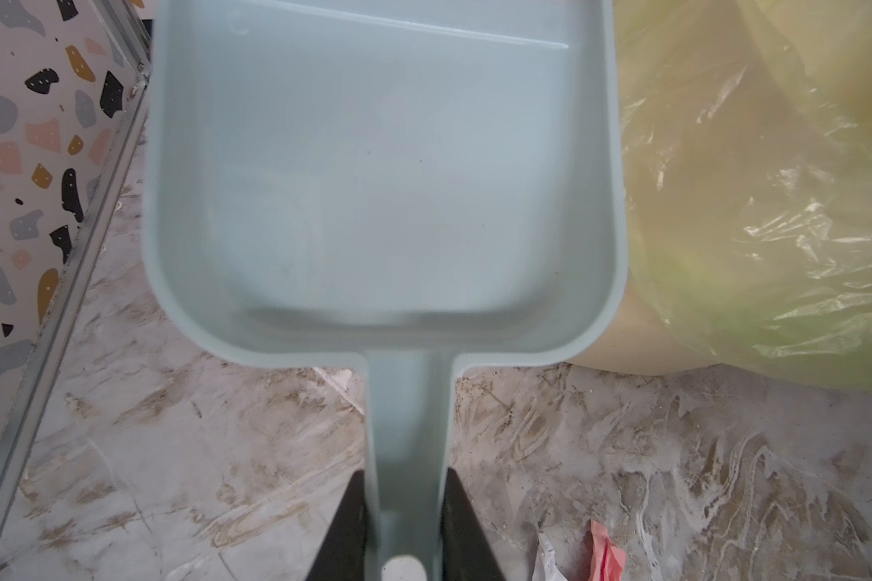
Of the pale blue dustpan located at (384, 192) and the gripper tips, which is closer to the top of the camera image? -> the pale blue dustpan located at (384, 192)
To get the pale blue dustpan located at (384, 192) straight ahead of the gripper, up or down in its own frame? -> up
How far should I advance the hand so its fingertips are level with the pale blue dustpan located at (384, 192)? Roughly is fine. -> approximately 5 centimetres
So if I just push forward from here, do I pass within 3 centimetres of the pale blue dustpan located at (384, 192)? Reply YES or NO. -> NO
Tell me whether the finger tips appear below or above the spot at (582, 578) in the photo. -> above
